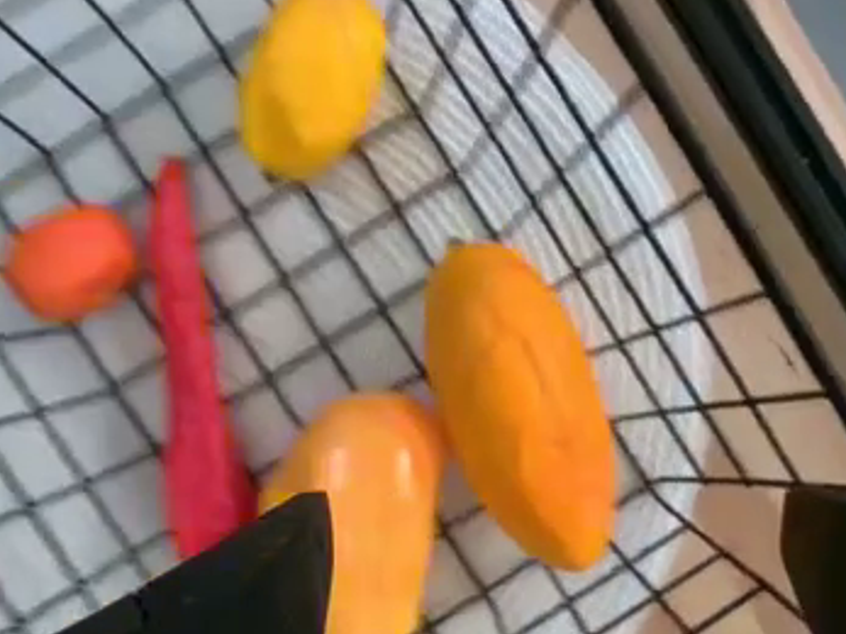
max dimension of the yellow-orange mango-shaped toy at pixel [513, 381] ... 0.116 m.
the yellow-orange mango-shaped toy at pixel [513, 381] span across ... 0.051 m.
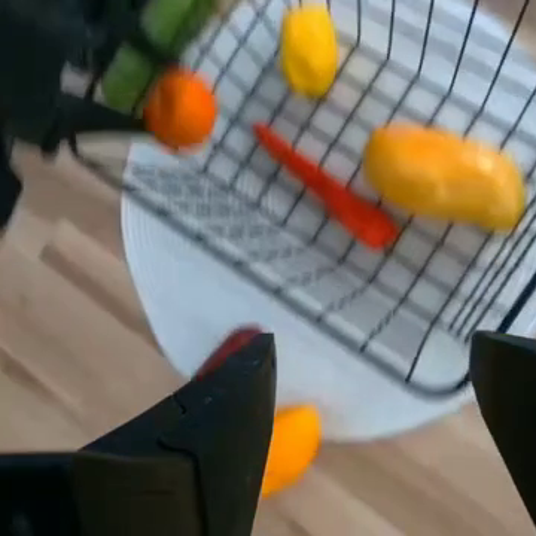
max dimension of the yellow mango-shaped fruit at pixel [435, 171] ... 0.111 m.
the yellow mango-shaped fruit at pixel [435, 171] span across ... 0.057 m.
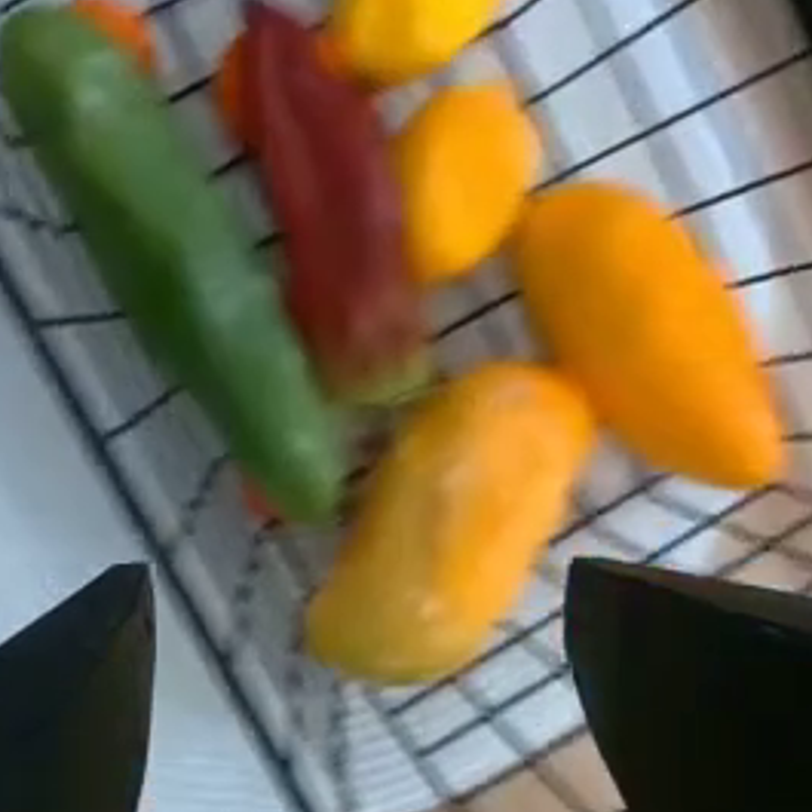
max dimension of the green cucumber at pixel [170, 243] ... 0.170 m.
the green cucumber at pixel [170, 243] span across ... 0.042 m.
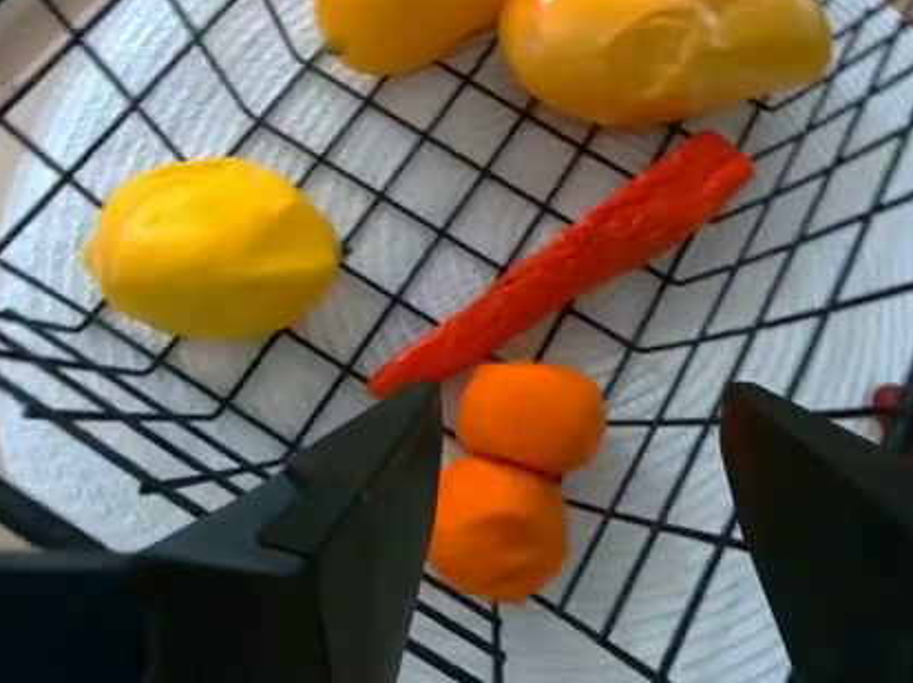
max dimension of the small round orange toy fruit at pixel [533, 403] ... 0.040 m.
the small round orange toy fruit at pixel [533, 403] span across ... 0.028 m.
